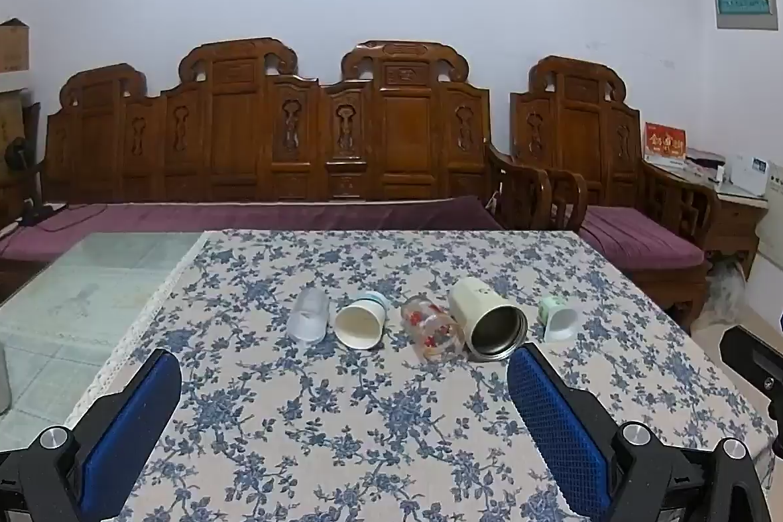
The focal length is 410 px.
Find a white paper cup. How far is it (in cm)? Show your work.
Pixel: (359, 324)
Edge pixels: (338, 313), (384, 325)
Span in the image = sqrt((384 - 338)**2 + (325 - 313)**2) = 48 px
Real span ~ 6.9 cm
Distance = focal length * real span / span in the image = 410 * 6.9 / 48 = 58.9 cm
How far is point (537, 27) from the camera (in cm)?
148.9
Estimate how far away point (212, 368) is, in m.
0.532
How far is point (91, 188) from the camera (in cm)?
168.9
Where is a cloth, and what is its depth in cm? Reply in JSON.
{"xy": [325, 474], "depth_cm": 37.8}
